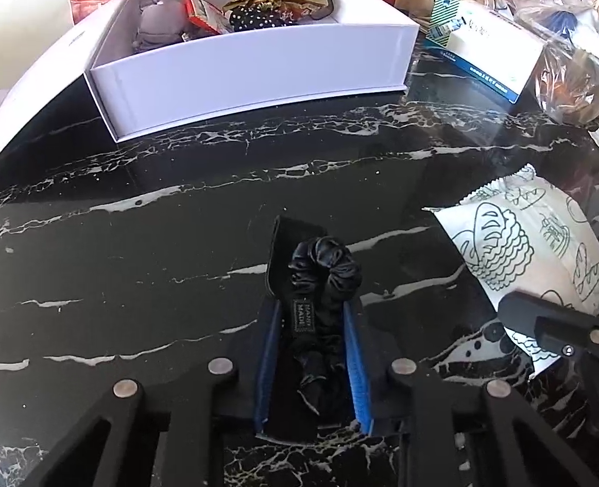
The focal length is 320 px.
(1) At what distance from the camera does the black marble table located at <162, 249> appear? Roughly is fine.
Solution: 15 centimetres
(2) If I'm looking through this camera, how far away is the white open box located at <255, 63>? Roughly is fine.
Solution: 17 centimetres
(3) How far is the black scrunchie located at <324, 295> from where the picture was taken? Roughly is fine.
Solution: 12 centimetres
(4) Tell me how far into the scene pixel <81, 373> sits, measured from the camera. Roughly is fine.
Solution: 12 centimetres
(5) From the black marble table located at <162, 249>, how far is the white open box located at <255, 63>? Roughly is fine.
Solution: 12 centimetres
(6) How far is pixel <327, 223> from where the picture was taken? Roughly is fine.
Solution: 16 centimetres
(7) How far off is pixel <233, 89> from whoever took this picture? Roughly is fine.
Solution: 19 centimetres
